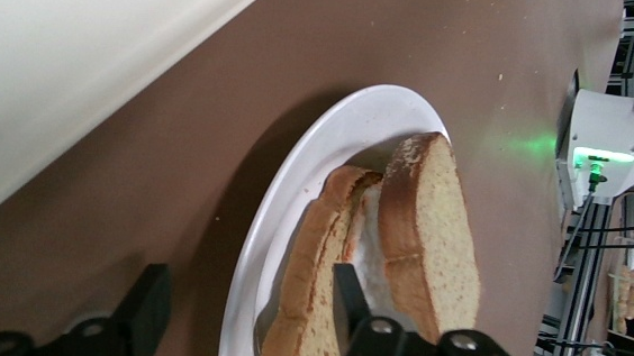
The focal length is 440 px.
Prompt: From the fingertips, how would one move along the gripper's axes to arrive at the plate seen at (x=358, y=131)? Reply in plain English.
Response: 54 mm right, 49 mm up and 78 mm forward, gripper frame.

